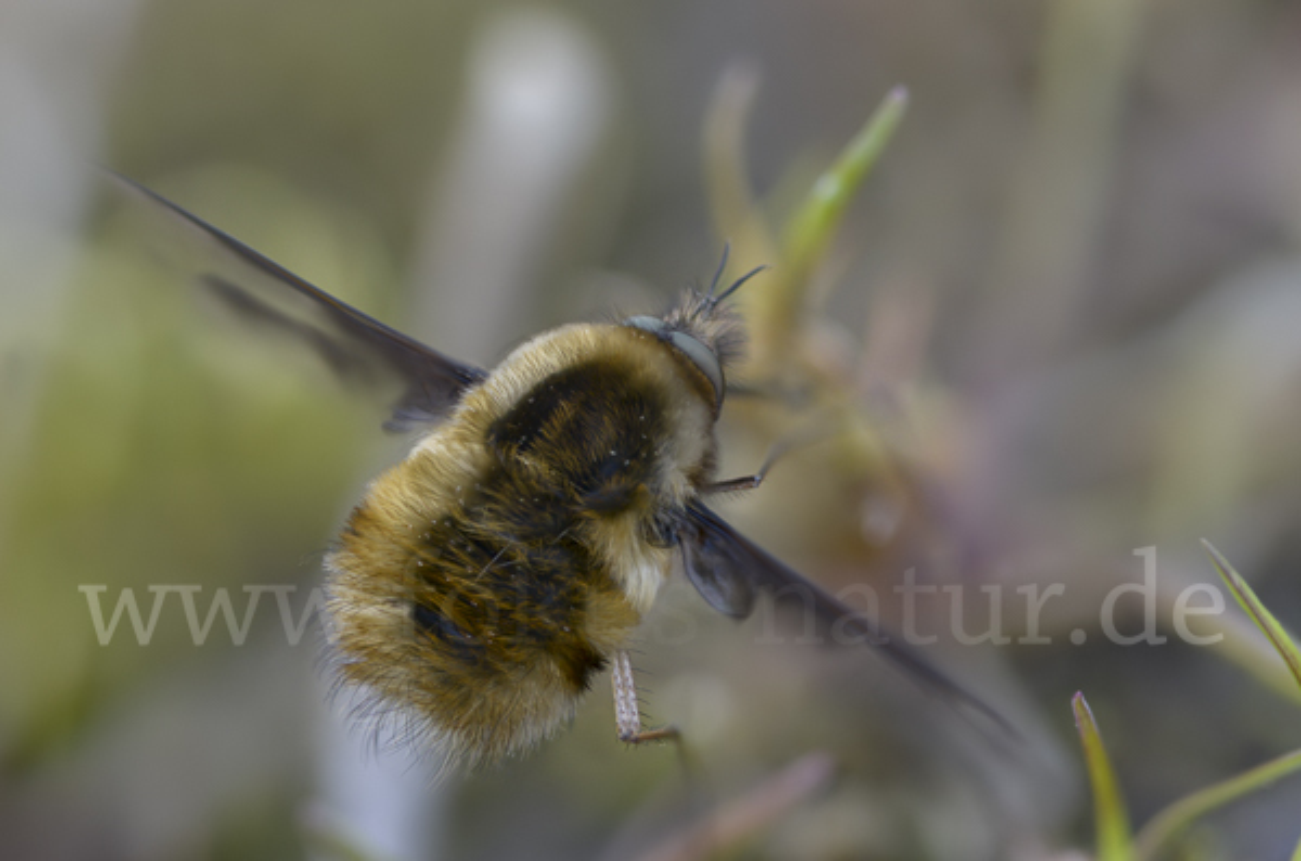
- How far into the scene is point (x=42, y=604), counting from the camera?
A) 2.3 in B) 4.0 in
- A
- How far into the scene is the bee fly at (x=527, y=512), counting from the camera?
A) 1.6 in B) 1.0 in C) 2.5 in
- A
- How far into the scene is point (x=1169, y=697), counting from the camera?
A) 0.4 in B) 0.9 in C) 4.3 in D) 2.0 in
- D
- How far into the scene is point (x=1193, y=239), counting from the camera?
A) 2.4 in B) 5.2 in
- A
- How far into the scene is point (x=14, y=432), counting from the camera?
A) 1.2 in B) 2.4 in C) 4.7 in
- B
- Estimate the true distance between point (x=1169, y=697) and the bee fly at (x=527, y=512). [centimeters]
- 2.1 cm
